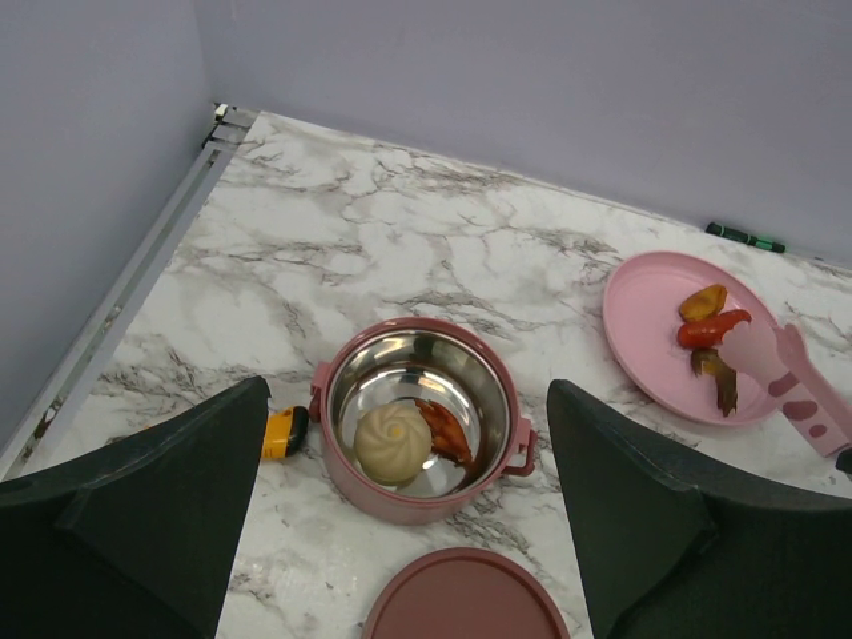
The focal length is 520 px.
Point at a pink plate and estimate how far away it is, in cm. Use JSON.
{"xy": [646, 289], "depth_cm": 55.9}
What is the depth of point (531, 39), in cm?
50.2
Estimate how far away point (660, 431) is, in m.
0.47
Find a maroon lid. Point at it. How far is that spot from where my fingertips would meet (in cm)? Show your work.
Where the fingertips would meet: at (406, 392), depth ≈ 14.9 cm
Maroon lid: at (459, 593), depth ≈ 36.9 cm
Forward = object depth − fingertip depth = 36.9 − 14.9 = 22.0 cm
Right of the fingertips ≈ 2.8 cm
Down from the fingertips ≈ 17.1 cm
Total distance = √(forward² + right² + down²) = √(22.0² + 2.8² + 17.1²) = 28.0 cm
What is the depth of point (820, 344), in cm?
57.0
